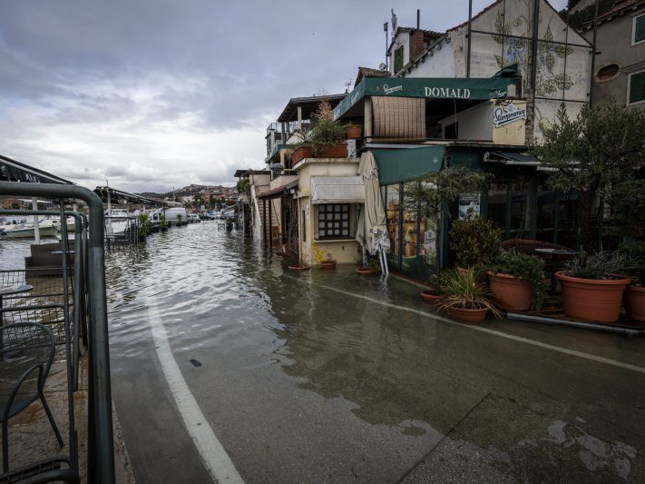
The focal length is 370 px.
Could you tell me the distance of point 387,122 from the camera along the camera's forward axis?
11.5 meters

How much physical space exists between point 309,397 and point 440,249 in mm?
5273

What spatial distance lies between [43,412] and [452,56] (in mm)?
16928

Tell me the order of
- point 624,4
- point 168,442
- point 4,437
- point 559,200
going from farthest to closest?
point 624,4
point 559,200
point 168,442
point 4,437

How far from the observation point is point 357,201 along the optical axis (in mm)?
10859

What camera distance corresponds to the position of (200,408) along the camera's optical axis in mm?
3411

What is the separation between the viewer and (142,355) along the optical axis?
15.2 ft

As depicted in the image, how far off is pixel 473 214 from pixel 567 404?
506cm

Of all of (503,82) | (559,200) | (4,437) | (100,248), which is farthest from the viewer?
(503,82)

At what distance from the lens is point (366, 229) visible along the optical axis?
411 inches

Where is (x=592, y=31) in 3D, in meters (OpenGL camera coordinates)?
(12.28, 9.59, -17.14)

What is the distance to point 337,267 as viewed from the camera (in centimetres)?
1139

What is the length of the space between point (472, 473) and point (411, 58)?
19.4 meters

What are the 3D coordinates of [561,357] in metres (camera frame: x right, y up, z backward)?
(2.84, -1.37, -4.48)

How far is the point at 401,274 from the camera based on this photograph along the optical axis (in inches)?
394

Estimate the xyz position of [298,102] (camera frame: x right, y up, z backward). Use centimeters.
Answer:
(-156, 877, -2312)

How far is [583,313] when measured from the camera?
557cm

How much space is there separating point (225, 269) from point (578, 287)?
884 centimetres

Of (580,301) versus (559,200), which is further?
(559,200)

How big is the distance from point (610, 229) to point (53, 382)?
1152 centimetres

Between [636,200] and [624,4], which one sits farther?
[624,4]

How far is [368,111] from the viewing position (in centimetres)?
1163
